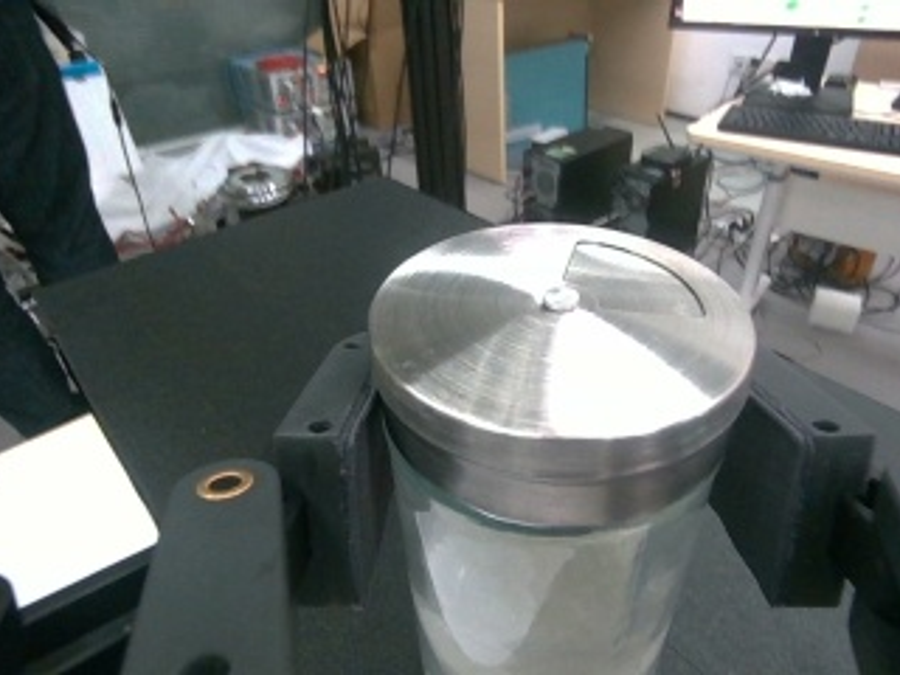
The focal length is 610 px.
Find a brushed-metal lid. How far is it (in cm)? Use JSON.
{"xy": [563, 352], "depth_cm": 7.9}
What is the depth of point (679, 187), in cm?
193.9
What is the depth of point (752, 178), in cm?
273.9
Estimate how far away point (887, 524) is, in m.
0.065
